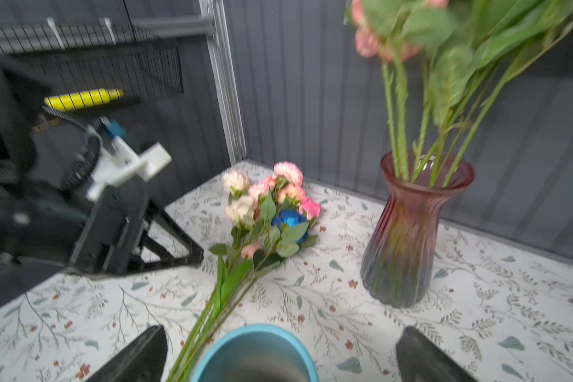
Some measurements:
In this picture, the vase at (397, 261) is left of the gripper or right? right
If the gripper moves 0.6 m in the direction it points, is it still short of the dark blue rose at (293, 218), or not? (Y/N) N
Along the gripper's pointing direction, would the vase at (397, 261) lie beyond a 0.08 m advance? (Y/N) Y
